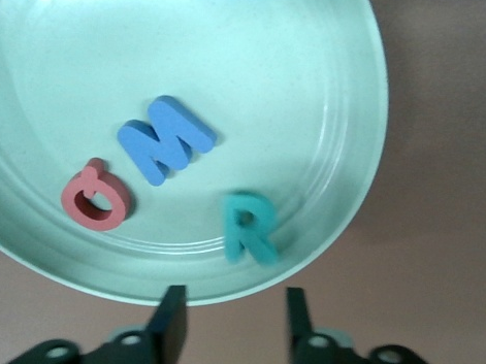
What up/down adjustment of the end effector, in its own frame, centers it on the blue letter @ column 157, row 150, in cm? 7.0 up
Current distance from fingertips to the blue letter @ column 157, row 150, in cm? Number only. 8.0
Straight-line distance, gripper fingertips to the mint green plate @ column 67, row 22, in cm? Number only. 13.9
